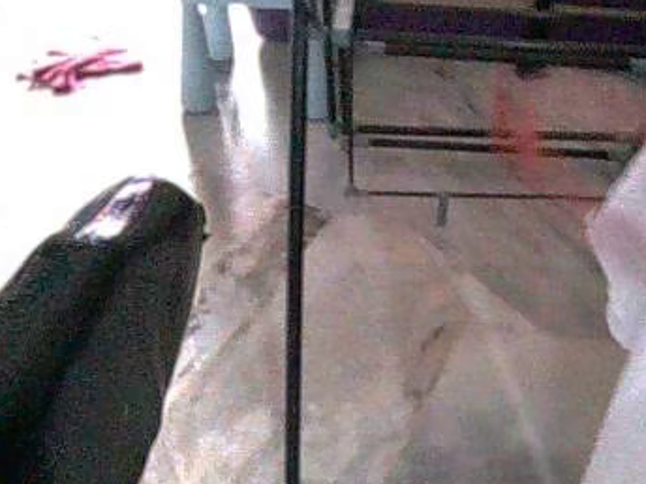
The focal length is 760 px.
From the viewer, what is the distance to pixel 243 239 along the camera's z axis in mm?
1180

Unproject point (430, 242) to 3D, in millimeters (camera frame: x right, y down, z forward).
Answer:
(168, 1, 1169)

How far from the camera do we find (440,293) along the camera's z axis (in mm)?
1085

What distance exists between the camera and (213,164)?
132.6 centimetres

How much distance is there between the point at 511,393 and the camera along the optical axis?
0.956m

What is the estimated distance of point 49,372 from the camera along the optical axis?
6.6 cm

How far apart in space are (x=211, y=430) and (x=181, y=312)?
0.862 metres

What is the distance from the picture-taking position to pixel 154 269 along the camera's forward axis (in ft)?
0.277

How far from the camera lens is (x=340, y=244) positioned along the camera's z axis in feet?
3.826

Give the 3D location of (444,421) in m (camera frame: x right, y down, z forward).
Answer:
(0.149, 0.220, 0.928)

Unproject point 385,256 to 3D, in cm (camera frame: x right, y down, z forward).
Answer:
(9.7, 2.1, 114.8)

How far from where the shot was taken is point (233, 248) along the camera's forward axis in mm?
1162

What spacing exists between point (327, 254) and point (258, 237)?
0.374ft

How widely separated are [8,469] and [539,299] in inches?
42.20

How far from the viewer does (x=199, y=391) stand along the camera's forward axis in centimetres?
96.7

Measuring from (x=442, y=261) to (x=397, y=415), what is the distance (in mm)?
286

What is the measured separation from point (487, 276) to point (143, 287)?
1063 mm
